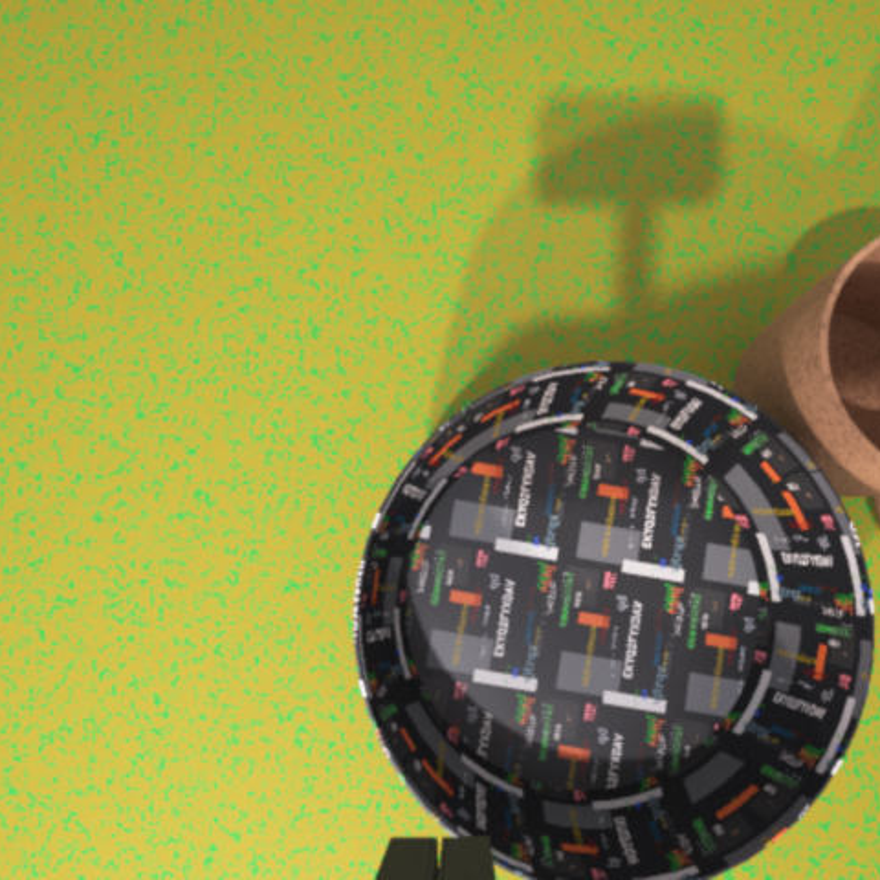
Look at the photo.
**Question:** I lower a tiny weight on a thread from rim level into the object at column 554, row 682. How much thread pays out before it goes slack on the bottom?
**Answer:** About 75 mm

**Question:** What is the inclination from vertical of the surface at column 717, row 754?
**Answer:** About 15 degrees

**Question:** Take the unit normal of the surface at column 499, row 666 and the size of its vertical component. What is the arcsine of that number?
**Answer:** About 90 degrees

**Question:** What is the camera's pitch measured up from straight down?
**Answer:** About 7 degrees

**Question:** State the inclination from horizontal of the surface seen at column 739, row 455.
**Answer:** About 79 degrees

